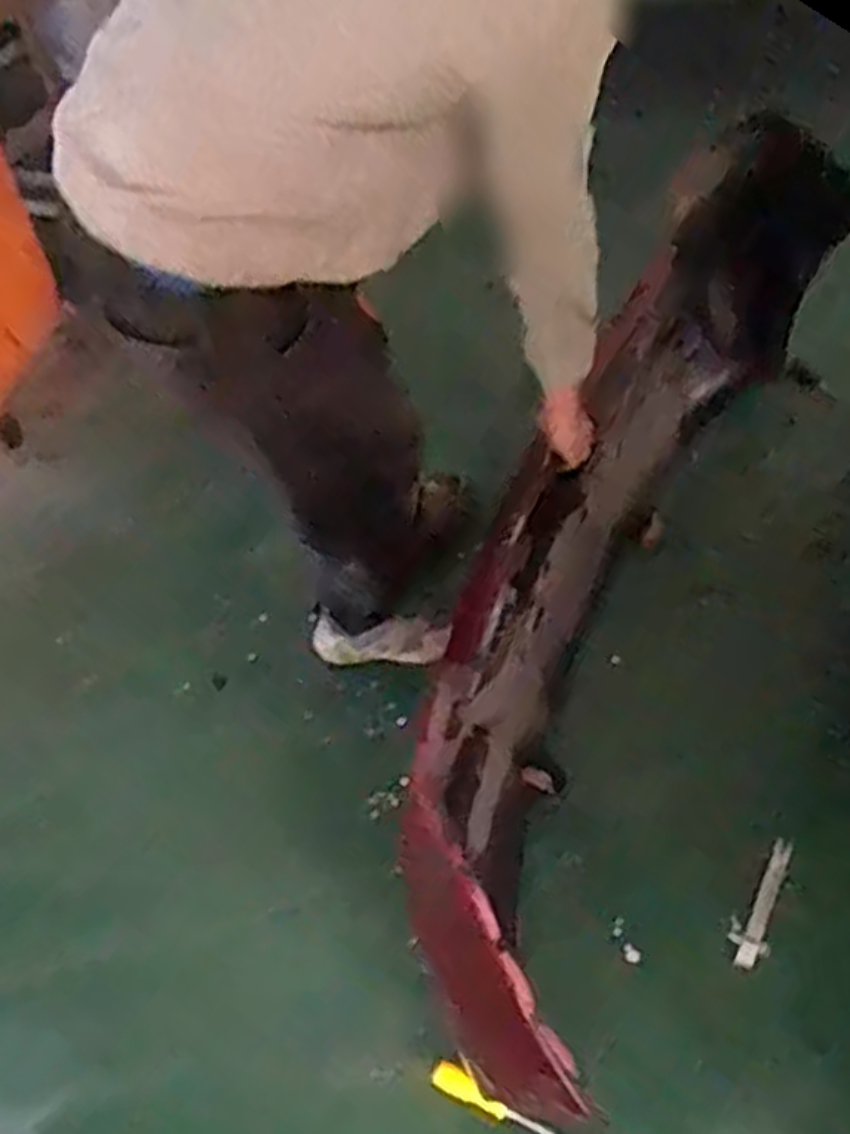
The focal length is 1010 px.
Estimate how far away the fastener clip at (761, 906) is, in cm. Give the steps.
Opposite edges: (791, 842), (736, 968)
Physical size ≈ 19.8 cm
Size in the image = √((791 - 736)² + (968 - 842)²) = 137 px
Depth = focal length · physical size / size in the image = 1010 · 19.8 / 137 = 146.0 cm
